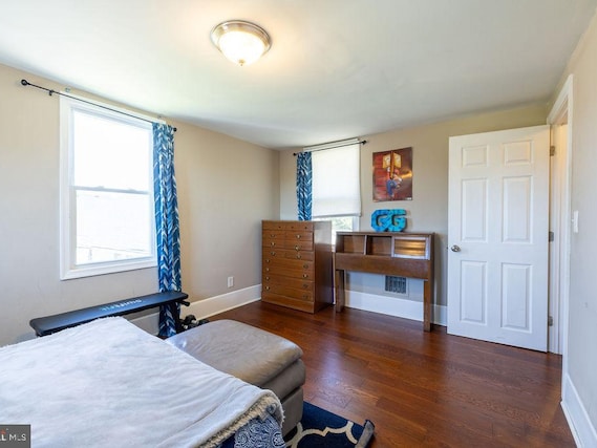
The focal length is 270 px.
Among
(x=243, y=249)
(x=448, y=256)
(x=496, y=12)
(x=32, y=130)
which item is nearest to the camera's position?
(x=496, y=12)

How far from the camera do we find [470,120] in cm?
302

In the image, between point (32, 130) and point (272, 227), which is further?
point (272, 227)

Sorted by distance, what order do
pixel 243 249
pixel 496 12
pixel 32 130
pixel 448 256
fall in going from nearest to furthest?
pixel 496 12 → pixel 32 130 → pixel 448 256 → pixel 243 249

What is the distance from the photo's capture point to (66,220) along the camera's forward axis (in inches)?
89.9

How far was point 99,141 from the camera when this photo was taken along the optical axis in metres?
2.54

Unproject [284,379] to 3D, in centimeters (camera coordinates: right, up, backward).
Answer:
(-8, -85, -149)

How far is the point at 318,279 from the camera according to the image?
12.0 feet

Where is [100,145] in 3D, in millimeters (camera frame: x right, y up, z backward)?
(-1884, 747, -2551)

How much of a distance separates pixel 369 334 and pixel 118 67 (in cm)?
327

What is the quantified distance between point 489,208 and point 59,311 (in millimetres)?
4040

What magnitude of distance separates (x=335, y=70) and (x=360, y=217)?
6.83 ft

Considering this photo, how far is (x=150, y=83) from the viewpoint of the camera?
2248mm

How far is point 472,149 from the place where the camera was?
281cm

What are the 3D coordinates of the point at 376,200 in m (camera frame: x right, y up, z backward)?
(1.03, 0.31, -3.63)

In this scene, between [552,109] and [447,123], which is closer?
[552,109]

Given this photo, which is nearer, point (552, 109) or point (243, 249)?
point (552, 109)

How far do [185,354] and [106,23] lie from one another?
6.13 ft

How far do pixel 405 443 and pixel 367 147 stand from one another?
315 cm

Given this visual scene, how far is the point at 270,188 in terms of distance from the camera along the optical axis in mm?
4434

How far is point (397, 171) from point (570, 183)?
1819 mm

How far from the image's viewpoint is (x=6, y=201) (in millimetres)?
1998

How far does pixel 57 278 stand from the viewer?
2.25 meters
